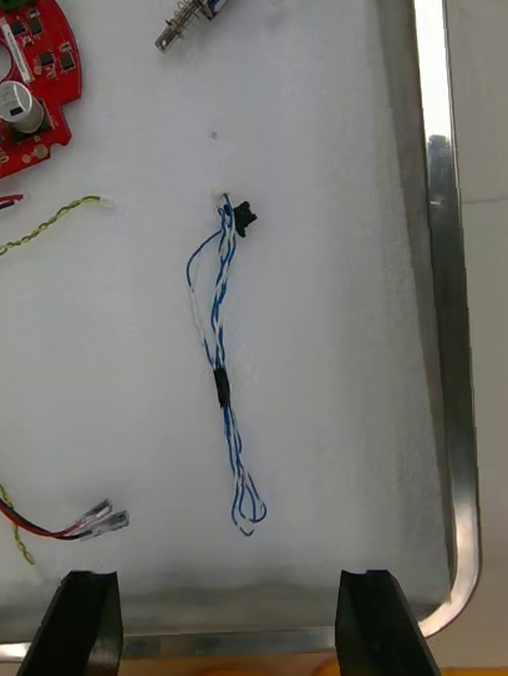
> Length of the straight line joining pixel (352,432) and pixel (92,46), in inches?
About 8.0 inches apart.
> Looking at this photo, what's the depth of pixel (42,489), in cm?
It's 22.9 centimetres away.
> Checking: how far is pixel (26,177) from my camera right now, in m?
Depth: 0.215 metres.
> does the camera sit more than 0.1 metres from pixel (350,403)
Yes.
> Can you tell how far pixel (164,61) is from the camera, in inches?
Pixel (164,61) sits about 8.2 inches away.
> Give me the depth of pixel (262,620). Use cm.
About 21.4 centimetres from the camera.
